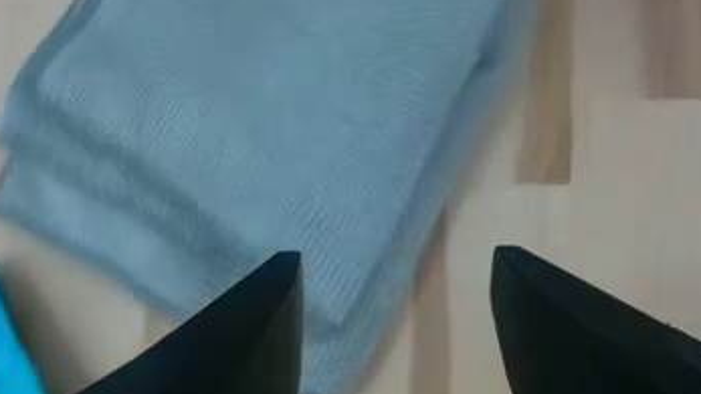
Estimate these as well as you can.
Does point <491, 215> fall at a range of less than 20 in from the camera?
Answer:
yes
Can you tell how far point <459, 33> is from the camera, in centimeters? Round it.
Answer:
20 cm
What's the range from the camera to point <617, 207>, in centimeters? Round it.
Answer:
19 cm
